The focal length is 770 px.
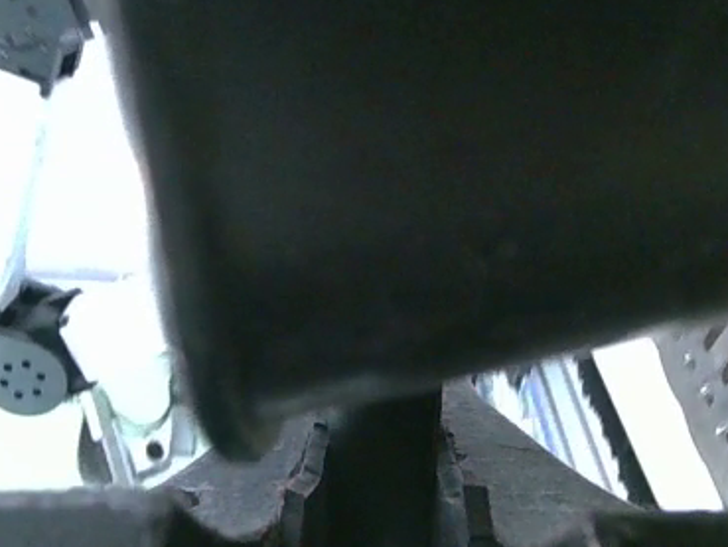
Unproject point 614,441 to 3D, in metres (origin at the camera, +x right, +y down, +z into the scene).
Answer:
(0.126, 0.084, 0.385)

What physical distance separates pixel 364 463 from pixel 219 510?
21 millimetres

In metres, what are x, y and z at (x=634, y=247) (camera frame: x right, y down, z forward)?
(0.022, -0.002, 0.062)

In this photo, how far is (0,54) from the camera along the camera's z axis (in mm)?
489

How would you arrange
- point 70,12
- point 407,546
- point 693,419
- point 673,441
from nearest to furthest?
point 407,546 → point 693,419 → point 673,441 → point 70,12

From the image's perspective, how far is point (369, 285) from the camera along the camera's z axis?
62mm

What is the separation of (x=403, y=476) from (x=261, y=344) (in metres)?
0.040

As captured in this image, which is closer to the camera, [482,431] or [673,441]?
[482,431]

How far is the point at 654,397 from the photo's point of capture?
343 millimetres

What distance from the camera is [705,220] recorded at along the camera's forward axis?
0.061 metres

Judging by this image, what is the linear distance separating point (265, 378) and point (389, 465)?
3.6cm

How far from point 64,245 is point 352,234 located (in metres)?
0.950

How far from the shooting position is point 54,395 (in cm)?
57.5

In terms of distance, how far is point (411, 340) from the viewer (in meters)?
0.064

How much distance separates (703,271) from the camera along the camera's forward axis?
0.063 m

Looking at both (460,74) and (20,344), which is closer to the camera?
(460,74)

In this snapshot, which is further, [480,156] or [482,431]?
[482,431]

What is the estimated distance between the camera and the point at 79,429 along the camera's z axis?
2.850ft

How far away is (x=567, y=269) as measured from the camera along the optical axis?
2.47 inches

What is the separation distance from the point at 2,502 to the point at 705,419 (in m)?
0.158

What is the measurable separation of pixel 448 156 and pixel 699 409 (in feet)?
0.444

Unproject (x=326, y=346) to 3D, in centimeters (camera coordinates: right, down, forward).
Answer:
(-0.3, 0.6, 6.3)

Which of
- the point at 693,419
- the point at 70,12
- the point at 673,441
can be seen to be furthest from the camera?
the point at 70,12
